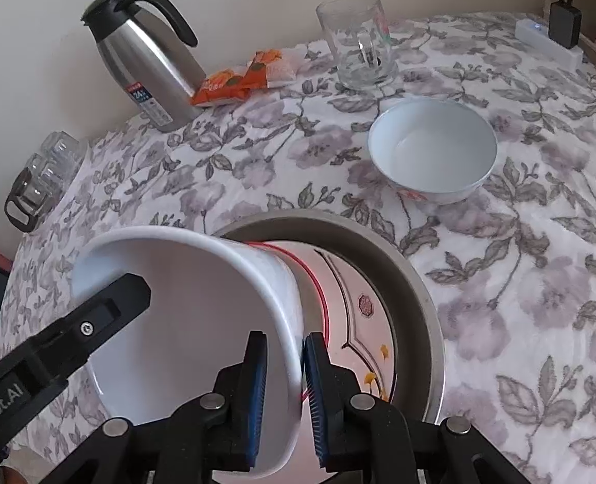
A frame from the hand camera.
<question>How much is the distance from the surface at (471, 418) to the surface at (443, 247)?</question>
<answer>5.5 inches</answer>
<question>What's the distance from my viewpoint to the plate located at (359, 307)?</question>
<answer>8.1 inches</answer>
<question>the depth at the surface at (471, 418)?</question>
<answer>7.0 inches</answer>
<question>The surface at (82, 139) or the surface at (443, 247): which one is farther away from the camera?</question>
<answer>the surface at (82, 139)</answer>
